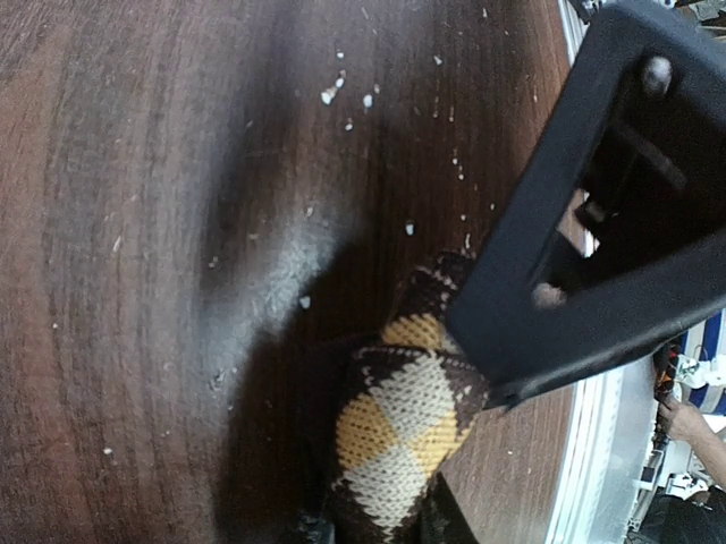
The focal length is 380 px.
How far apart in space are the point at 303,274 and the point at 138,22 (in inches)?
2.85

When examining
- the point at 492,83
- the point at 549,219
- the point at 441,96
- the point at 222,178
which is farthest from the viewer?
the point at 492,83

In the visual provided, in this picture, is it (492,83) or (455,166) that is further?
(492,83)

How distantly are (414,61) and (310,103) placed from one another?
50 millimetres

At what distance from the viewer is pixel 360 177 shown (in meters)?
0.101

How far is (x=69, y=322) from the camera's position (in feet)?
0.184

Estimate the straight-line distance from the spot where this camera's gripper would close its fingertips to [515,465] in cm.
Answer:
11.1

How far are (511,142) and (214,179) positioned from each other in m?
0.134

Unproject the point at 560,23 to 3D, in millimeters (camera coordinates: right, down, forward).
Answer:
(149, -207, 230)

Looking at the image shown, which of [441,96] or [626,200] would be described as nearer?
[626,200]

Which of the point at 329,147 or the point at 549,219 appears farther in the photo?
the point at 329,147

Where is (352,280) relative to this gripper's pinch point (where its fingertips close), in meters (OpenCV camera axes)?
(-0.007, -0.054, 0.007)

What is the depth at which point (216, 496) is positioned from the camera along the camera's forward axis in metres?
0.074

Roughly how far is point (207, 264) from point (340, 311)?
3.7 cm

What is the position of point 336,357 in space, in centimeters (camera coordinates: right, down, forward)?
(-0.8, 1.7, 8.8)

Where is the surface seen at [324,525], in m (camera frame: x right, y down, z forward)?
(-0.009, 0.047, 0.064)

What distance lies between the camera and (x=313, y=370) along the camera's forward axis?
0.289ft

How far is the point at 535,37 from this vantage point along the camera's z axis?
0.190m

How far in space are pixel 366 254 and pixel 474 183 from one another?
0.060 meters

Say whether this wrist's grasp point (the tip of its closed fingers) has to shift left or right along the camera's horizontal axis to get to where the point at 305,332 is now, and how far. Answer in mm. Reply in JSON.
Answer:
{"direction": "left", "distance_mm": 17}

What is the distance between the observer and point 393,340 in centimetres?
7.5

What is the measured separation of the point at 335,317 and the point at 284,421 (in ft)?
0.095

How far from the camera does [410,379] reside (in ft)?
0.229

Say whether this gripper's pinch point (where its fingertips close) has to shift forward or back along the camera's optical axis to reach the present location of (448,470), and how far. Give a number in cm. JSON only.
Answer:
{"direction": "forward", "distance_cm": 3.8}

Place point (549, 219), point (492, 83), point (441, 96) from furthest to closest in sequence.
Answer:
1. point (492, 83)
2. point (441, 96)
3. point (549, 219)

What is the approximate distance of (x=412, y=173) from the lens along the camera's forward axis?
115 millimetres

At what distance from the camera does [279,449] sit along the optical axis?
0.086 meters
